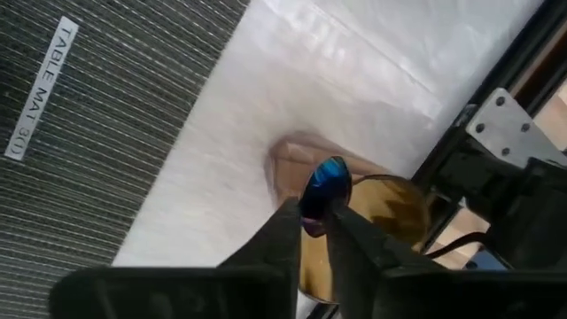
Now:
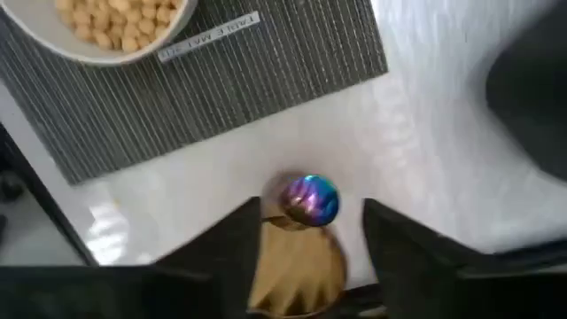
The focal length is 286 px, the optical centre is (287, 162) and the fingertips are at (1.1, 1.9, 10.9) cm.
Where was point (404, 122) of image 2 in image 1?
[317, 22]
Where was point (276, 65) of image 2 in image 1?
[144, 60]
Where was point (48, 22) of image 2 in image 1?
out of view
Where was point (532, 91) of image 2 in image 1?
out of view
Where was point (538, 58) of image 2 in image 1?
out of view
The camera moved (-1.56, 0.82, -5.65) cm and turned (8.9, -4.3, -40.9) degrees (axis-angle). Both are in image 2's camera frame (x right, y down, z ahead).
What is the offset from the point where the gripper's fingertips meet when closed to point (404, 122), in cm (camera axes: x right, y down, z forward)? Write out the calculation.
Same point in image 1: (317, 22)
Lens distortion: small
Corrected for the turn = (317, 22) rotated by (-8.9, 4.3, 40.9) degrees = (403, 126)
Parallax in y = 126 - 122 = 4 px, too small to triangulate
Depth by eye ≈ 28.4 cm
Right of the camera = (x - centre x) × depth / focal length = (404 - 287) × 28.4 / 286 = 11.6 cm
Down from the camera = (y - centre y) × depth / focal length = (122 - 162) × 28.4 / 286 = -4.0 cm
From the fingertips = (right, down, depth) - fingertips = (11.6, -4.0, 28.4) - (1.1, 1.9, 10.9) = (10.5, -5.9, 17.5) cm
Between the fingers? no
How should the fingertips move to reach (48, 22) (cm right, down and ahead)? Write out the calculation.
Same point in image 1: out of view, so can't triangulate
Depth by eye ≈ 22.2 cm
Right of the camera ≈ -18.8 cm
Down from the camera ≈ -11.0 cm
From the fingertips = (right, down, depth) - fingertips = (-18.8, -11.0, 22.2) - (1.1, 1.9, 10.9) = (-19.9, -12.9, 11.3) cm
Between the fingers? no
